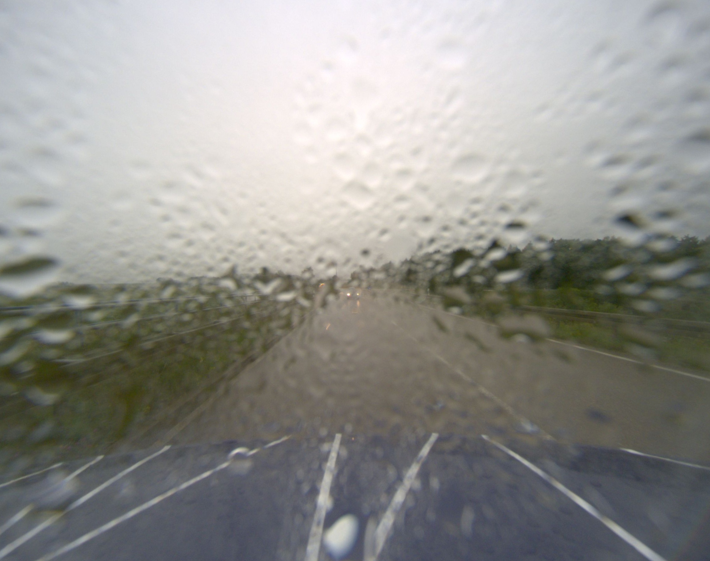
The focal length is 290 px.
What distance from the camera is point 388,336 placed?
9.59m

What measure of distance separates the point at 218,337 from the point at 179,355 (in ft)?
5.45

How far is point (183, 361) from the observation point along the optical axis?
5786 millimetres

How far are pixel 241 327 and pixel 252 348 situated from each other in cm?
98

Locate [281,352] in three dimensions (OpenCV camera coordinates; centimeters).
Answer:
(-199, 191, 744)

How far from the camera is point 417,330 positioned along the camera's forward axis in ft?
35.6

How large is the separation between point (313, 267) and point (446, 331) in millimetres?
64751

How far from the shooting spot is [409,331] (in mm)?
10541

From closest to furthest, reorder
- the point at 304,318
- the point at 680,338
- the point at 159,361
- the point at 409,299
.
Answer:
1. the point at 159,361
2. the point at 680,338
3. the point at 304,318
4. the point at 409,299

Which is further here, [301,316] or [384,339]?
[301,316]

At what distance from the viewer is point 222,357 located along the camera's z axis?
601 centimetres

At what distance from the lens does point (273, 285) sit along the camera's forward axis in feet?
229

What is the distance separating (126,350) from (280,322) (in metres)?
5.54

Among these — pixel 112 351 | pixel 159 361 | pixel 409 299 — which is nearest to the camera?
pixel 159 361

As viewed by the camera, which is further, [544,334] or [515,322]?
[515,322]

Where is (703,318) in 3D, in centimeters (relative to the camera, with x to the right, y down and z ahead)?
(1328, 146, 1167)

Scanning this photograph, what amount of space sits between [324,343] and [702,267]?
387ft

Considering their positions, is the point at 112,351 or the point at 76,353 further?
the point at 112,351

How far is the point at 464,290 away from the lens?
30.3m

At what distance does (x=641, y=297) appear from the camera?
6921cm

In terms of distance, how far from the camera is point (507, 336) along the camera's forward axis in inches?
374

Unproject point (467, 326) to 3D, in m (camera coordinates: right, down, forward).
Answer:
(4.59, 1.88, 11.94)

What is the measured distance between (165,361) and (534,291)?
94509 millimetres
